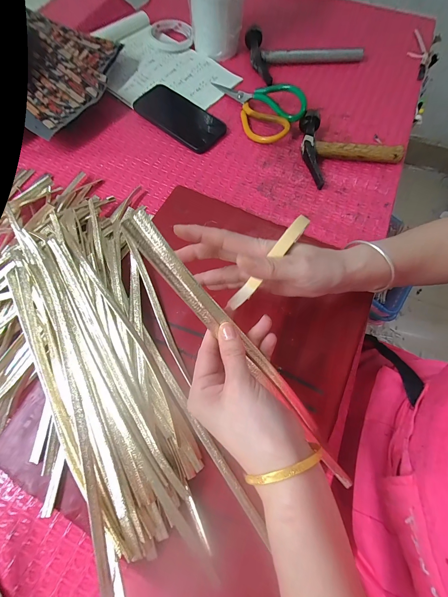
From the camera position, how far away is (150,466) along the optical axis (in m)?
0.24

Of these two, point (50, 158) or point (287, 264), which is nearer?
point (287, 264)

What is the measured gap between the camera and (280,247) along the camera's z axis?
0.20 m

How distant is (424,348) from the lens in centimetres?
107.0

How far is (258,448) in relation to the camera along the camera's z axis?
0.15 m

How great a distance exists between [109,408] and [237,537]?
17.1 centimetres

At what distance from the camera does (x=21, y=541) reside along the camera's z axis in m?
0.25

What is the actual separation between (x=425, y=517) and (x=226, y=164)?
472 millimetres

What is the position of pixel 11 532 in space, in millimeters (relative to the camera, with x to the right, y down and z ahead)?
(-210, 232, 257)

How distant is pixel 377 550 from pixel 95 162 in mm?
648

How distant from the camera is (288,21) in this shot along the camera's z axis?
54.4 centimetres

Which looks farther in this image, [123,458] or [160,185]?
[160,185]

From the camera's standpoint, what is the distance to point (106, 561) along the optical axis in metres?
0.21

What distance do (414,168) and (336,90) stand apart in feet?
4.21

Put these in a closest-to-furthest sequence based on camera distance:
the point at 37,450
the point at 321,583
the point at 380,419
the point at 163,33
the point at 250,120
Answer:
the point at 321,583 < the point at 37,450 < the point at 380,419 < the point at 250,120 < the point at 163,33

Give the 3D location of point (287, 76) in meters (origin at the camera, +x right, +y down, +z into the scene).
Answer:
(0.128, -0.445, 0.520)

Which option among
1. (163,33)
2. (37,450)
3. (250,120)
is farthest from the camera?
(163,33)

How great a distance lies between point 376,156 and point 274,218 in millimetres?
199

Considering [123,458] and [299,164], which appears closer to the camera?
[123,458]

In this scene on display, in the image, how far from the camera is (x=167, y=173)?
1.385 feet

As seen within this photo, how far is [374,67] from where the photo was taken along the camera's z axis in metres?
0.50

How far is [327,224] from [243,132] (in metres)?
0.23

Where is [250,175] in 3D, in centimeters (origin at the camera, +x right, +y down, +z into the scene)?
(4.3, -20.0, 42.0)
